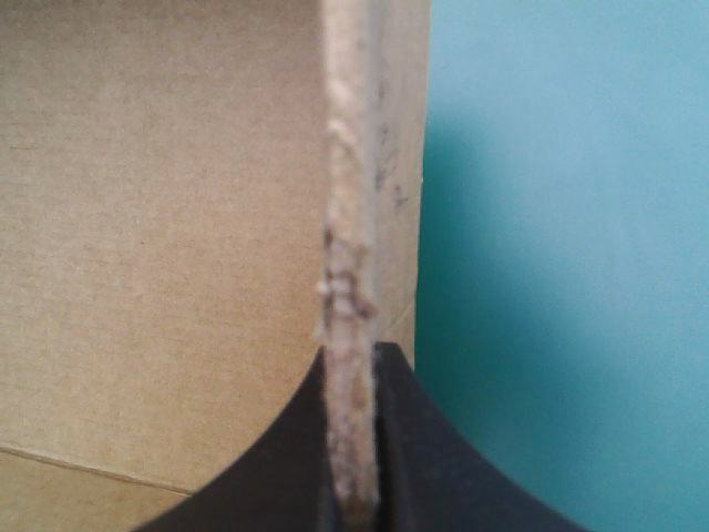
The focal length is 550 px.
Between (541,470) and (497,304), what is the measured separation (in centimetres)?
6.2

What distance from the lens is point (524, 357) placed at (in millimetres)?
208

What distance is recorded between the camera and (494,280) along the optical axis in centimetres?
21.3

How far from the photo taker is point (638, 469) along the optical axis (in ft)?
0.64

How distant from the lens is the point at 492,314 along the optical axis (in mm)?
213

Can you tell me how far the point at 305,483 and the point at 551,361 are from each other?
15.9cm

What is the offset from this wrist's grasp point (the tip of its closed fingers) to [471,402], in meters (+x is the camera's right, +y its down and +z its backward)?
(0.044, 0.031, -0.091)

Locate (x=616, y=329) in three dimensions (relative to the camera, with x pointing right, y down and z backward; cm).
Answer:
(9.5, 3.2, -19.9)

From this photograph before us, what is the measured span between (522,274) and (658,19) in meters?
0.10

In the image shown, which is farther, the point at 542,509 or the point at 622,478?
the point at 622,478

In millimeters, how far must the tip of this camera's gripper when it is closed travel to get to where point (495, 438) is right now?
111

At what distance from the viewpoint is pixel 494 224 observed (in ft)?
0.70

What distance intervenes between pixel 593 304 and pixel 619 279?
1.3 centimetres

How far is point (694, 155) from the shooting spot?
0.641 feet

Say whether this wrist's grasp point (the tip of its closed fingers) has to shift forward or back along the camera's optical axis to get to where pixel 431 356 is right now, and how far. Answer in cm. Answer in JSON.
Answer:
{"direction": "forward", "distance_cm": 9.6}

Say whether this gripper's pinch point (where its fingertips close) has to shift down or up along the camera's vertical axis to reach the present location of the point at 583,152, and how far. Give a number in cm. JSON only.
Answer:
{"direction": "up", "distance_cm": 6.5}

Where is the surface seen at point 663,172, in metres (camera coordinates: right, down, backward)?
(0.111, -0.024, -0.198)

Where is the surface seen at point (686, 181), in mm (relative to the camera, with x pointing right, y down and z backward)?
(118, -21, -196)

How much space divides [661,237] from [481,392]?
0.284 feet

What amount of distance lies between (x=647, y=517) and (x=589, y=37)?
6.89 inches

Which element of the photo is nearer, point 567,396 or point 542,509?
point 542,509

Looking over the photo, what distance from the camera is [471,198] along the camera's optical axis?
8.59 inches

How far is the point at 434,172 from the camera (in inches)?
8.78

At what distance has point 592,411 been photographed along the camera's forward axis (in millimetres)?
200

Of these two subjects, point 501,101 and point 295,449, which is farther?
point 501,101
